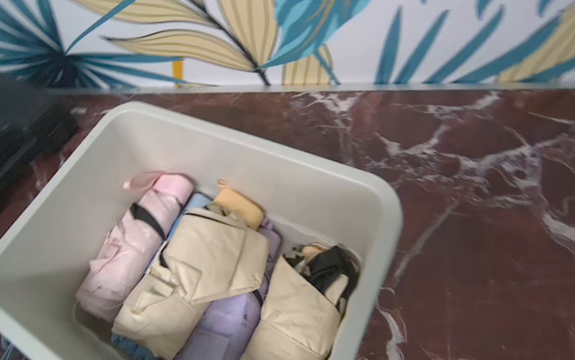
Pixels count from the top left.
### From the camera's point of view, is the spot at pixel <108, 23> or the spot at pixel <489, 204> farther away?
Between the spot at pixel <489, 204> and the spot at pixel <108, 23>, the one lying at greater depth is the spot at pixel <108, 23>.

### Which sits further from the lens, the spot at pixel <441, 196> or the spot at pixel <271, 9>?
Between the spot at pixel <271, 9> and the spot at pixel <441, 196>, the object deeper in the scene is the spot at pixel <271, 9>.

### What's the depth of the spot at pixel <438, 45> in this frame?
The distance from the camera to the spot at pixel <438, 45> is 488 millimeters.

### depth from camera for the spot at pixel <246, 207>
The spot at pixel <246, 207> lies at roughly 356 millimeters from the camera.

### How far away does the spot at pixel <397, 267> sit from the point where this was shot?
The spot at pixel <397, 267> sits 376 millimeters from the camera.

